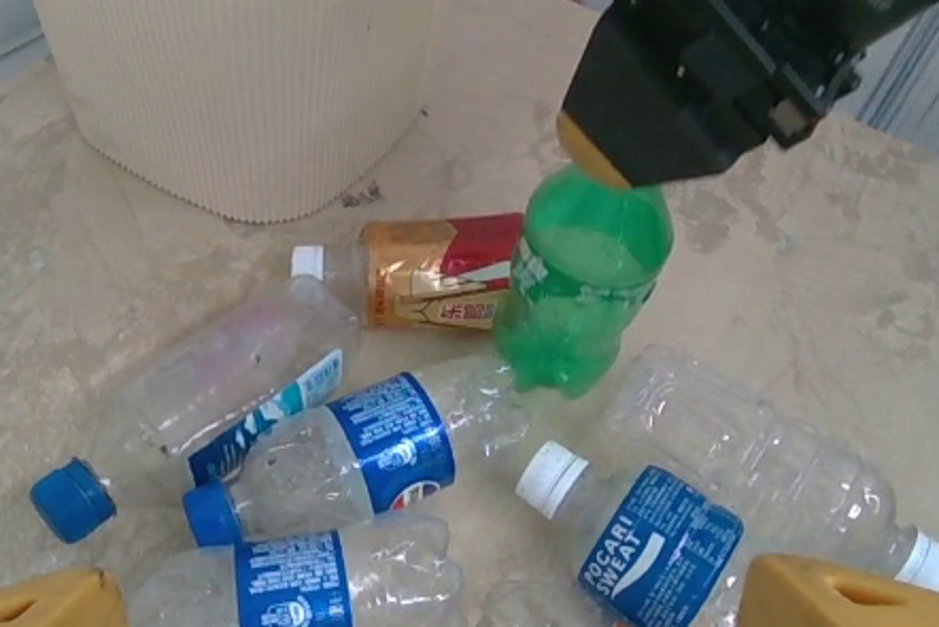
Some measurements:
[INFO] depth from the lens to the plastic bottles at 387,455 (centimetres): 35.3
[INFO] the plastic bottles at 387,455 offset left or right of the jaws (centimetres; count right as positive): -1.6
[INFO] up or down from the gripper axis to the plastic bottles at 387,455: down
